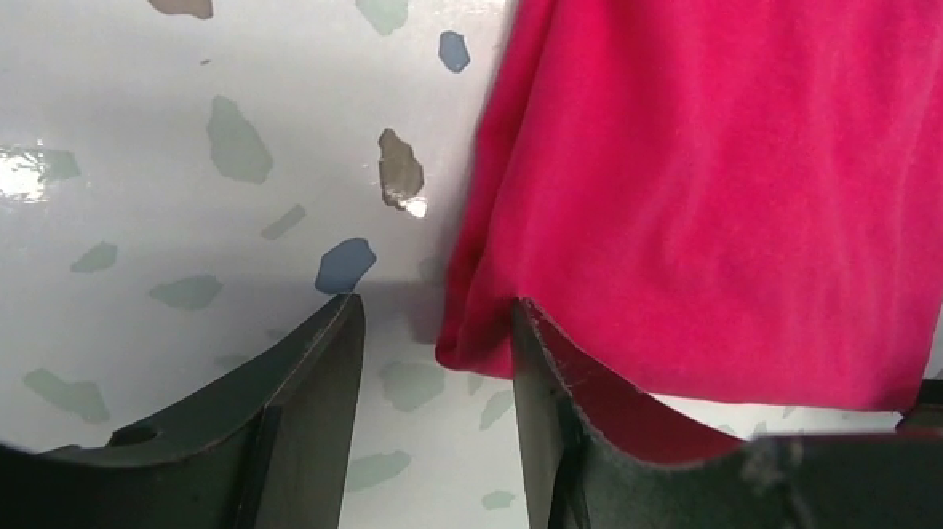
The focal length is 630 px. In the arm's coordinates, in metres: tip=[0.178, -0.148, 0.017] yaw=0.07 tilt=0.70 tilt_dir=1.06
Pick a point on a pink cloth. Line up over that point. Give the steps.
Pink cloth: pixel (723, 178)
Where the gripper would land: (416, 291)
Gap right in the picture: about 0.089 m
Gap up in the picture: about 0.024 m
Picture right, in the arm's axes = (cos(yaw), sin(yaw)) = (cos(0.07), sin(0.07)) = (0.998, 0.070)
Picture up, in the arm's axes = (-sin(yaw), cos(yaw)) = (-0.070, 0.998)
Move = gap right * picture right + gap up * picture up = 0.089 * (0.998, 0.070) + 0.024 * (-0.070, 0.998) = (0.087, 0.030) m
New position = tip + move = (0.178, -0.148) + (0.087, 0.030) = (0.265, -0.118) m
Distance to move = sqrt(0.087^2 + 0.030^2) = 0.092 m
Lined up before moving (within 0.02 m)? 0.092 >= 0.02, so no
